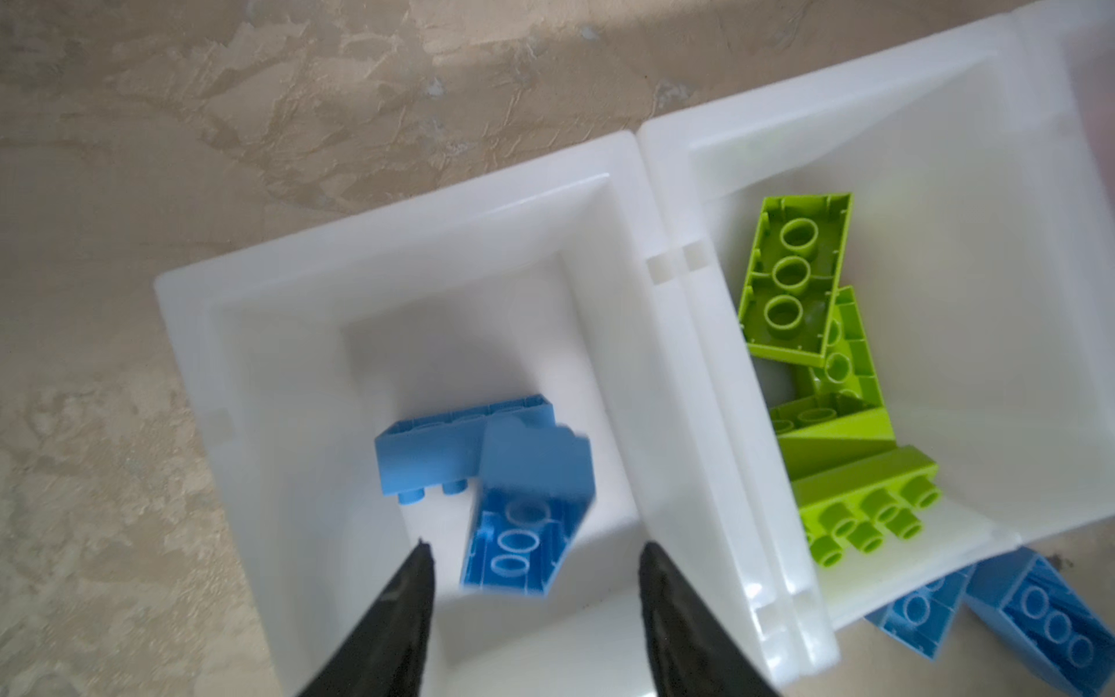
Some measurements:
Query: Horizontal centring check: should the blue lego at x=915, y=618 move left or right, with the camera held still?
Result: left
Query: Seen from the wrist camera, is moving the blue lego at x=915, y=618 toward the light blue plastic brick at x=427, y=451 a move to the right or to the left?
Result: left
Query: To reach the lime green studded plastic brick at x=787, y=306 in this image, which way should the light blue plastic brick at x=427, y=451 go vertically?
Result: up
